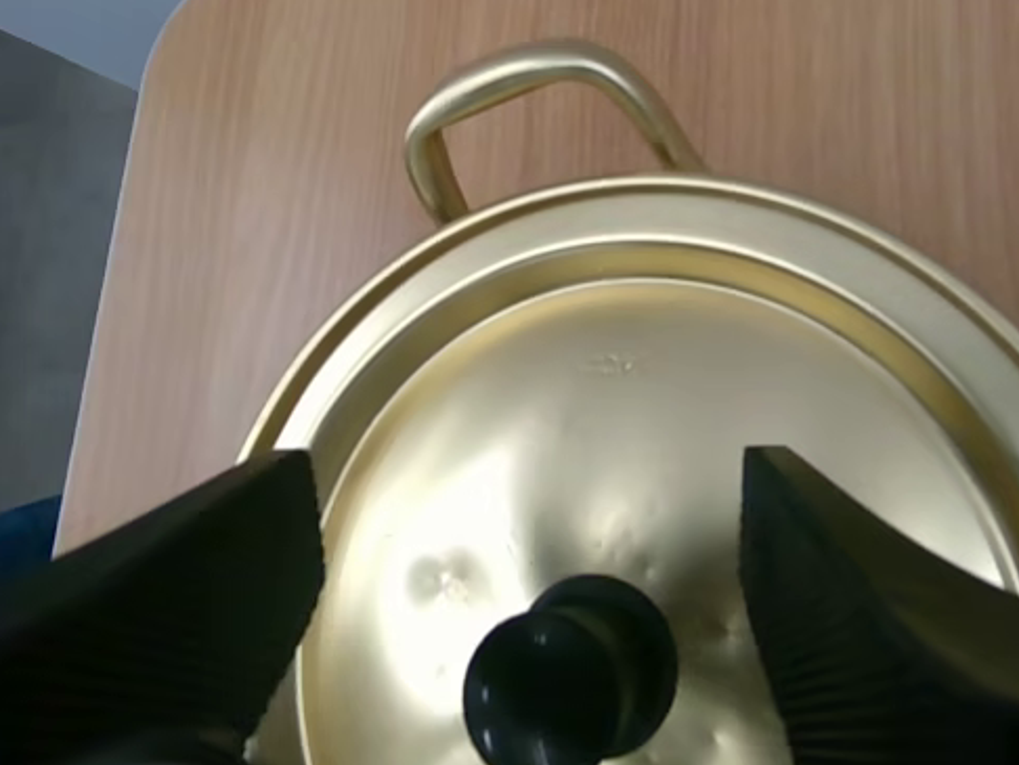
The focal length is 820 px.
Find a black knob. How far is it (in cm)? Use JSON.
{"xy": [571, 686], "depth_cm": 11.1}
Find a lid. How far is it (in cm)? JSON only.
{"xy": [623, 382], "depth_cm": 15.1}
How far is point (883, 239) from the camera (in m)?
0.136
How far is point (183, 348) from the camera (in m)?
0.281
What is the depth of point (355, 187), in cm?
27.0
